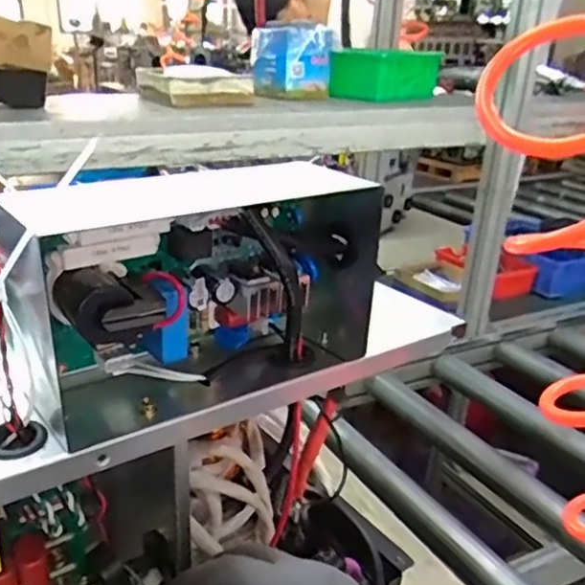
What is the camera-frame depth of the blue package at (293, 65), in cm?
99.8
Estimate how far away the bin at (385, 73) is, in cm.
103.3
